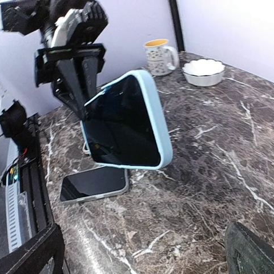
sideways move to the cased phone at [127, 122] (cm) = left 1.4
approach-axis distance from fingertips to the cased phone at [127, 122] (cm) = 8.3
